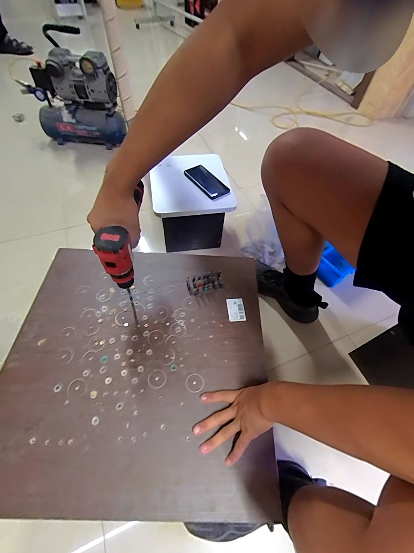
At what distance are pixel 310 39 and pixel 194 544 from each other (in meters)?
0.89

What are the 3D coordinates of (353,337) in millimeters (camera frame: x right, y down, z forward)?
(464, 194, 783)

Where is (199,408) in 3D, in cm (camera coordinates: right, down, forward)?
(-1.5, 25.5, 47.7)

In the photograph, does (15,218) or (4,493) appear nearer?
(4,493)

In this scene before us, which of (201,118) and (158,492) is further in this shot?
(158,492)

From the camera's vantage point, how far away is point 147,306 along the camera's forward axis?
0.59 m

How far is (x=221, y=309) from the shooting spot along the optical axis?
603mm

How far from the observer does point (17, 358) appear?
1.665 feet

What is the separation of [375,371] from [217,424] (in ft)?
1.61

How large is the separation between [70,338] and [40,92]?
1290 millimetres

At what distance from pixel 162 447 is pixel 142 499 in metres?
0.07

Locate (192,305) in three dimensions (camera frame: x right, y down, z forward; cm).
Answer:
(-3.5, 7.1, 60.2)

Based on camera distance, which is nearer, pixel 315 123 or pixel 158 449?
pixel 158 449

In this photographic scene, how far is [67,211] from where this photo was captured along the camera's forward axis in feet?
4.77

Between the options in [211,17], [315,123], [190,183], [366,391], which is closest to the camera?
[366,391]

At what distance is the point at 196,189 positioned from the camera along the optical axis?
87.0 centimetres

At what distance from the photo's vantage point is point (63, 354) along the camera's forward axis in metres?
0.52

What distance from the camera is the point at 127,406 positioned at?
472 mm

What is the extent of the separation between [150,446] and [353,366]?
1.970 feet

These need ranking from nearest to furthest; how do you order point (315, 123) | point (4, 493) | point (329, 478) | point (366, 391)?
point (366, 391) → point (4, 493) → point (329, 478) → point (315, 123)

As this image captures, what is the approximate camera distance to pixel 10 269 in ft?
2.96

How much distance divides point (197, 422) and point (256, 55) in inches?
22.26

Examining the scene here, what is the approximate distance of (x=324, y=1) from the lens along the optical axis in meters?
0.27
